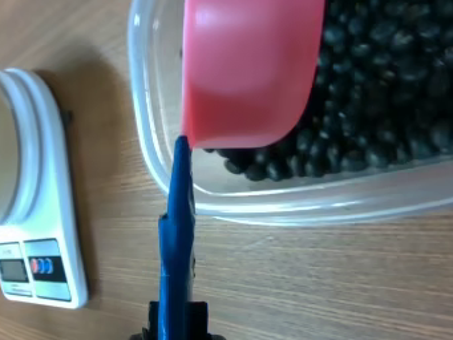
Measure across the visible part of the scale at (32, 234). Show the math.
Real size ≈ 21.0 cm
Opposite edges: (10, 69), (43, 303)
Size in the image = √((43 − 10)² + (303 − 69)²) = 236 px
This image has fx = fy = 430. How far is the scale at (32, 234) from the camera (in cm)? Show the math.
Depth = focal length × real size / size in the image = 430 × 21.0 / 236 = 38.3 cm
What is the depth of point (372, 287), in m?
0.198
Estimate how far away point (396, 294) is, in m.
0.190
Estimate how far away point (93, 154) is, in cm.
34.8
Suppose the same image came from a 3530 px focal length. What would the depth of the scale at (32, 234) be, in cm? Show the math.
Depth = focal length × real size / size in the image = 3530 × 21.0 / 236 = 314.1 cm
